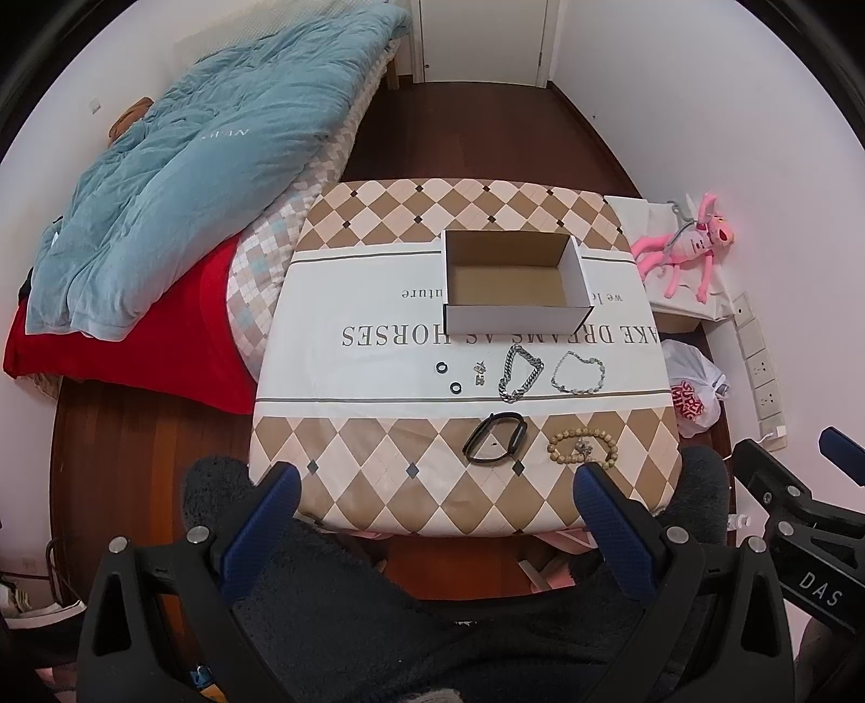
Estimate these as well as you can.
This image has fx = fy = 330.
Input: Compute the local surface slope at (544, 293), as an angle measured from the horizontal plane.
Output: Around 1 degree.
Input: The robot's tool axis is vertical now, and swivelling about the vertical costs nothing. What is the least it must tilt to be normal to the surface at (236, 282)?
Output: Around 31 degrees.
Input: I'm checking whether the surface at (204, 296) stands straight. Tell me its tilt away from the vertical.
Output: Around 58 degrees.
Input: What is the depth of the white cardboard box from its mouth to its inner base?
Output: Around 6.8 centimetres.
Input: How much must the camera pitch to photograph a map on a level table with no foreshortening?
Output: Around 24 degrees.
